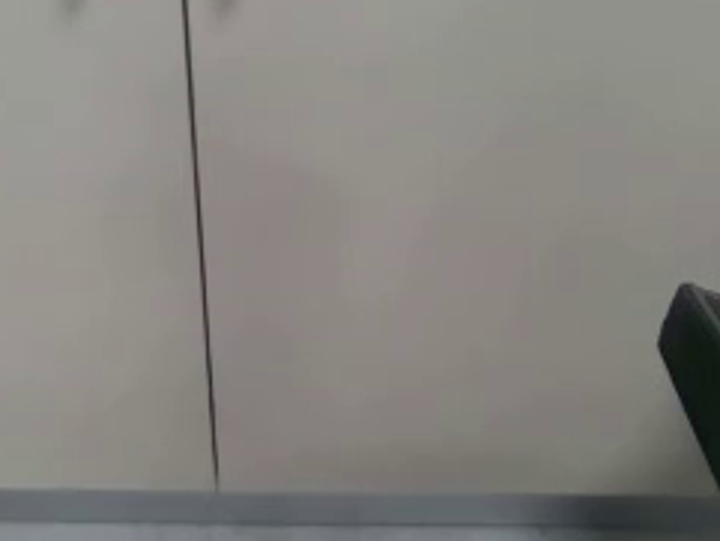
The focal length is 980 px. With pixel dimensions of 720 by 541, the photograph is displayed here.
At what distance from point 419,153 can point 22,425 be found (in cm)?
37.6

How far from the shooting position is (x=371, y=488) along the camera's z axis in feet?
2.66

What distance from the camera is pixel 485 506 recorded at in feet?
2.98

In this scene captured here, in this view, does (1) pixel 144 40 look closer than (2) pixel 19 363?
Yes

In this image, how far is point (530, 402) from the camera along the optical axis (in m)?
0.76

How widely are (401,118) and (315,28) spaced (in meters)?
0.08

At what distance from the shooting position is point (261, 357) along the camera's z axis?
70.9 cm

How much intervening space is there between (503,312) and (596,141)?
0.460 feet

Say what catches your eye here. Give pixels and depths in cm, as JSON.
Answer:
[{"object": "pale cabinet doors", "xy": [488, 144], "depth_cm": 60.9}]

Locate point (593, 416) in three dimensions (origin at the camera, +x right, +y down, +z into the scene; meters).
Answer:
(0.177, 0.115, 0.768)

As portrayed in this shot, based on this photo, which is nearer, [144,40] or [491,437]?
[144,40]

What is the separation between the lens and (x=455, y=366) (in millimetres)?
727

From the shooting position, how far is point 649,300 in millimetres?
695

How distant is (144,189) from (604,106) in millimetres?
280

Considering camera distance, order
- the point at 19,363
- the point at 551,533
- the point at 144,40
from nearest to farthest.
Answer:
the point at 144,40 < the point at 19,363 < the point at 551,533

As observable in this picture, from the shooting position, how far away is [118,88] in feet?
1.86

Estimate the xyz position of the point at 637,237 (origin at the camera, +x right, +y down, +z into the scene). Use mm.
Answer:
(177, -19, 661)

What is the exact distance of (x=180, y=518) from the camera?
34.94 inches
